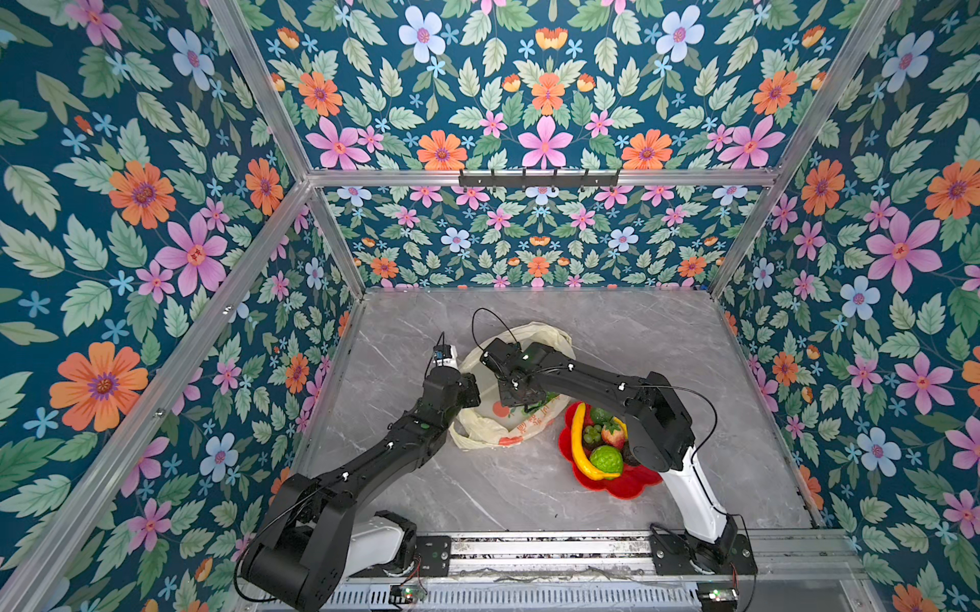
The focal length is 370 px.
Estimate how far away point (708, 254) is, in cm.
116.8
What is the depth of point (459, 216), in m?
1.059
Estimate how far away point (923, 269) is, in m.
0.632
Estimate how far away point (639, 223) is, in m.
1.084
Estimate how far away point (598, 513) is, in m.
0.813
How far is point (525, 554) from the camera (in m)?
0.768
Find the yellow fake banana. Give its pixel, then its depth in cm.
(586, 463), 82.2 cm
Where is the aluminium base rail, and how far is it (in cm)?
(579, 552), 76.8 cm
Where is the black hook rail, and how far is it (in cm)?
(524, 181), 93.2 cm
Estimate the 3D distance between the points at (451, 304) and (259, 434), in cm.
59.8
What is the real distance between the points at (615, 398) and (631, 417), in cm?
4.4
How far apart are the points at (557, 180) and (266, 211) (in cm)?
67.8
